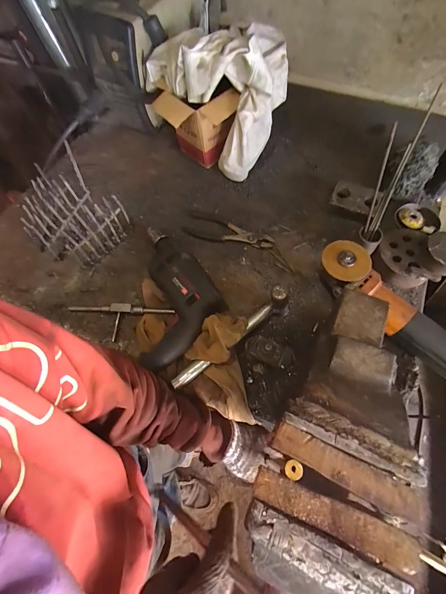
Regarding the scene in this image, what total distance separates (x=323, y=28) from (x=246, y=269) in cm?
65.0

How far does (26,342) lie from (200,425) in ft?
0.885

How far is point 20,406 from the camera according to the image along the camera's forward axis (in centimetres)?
20.8

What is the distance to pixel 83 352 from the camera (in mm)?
296

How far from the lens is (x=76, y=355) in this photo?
0.293 metres

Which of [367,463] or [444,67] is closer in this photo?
[367,463]

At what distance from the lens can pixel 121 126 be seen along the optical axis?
670mm

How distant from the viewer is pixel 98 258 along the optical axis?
1.883ft

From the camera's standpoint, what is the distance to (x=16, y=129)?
85.2cm

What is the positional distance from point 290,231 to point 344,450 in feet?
1.465

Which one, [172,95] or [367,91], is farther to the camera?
[367,91]

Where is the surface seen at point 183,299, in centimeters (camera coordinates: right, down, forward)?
(-6.6, 0.5, 46.3)

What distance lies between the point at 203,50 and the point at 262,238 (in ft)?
1.104

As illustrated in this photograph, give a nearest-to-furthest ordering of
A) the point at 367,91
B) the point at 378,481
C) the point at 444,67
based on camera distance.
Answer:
the point at 378,481 → the point at 444,67 → the point at 367,91

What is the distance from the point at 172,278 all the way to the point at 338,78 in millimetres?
732

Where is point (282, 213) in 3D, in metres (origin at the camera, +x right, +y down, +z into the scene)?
(0.135, -0.188, 0.610)

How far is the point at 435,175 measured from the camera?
55.3 cm

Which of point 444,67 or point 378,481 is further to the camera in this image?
point 444,67

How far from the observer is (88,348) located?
29.8 centimetres

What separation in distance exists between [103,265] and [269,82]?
47.4 centimetres

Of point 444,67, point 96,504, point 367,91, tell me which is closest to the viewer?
point 96,504

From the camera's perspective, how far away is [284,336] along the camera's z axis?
497 millimetres

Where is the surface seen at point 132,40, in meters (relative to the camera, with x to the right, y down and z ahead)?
(-0.166, -0.473, 0.503)
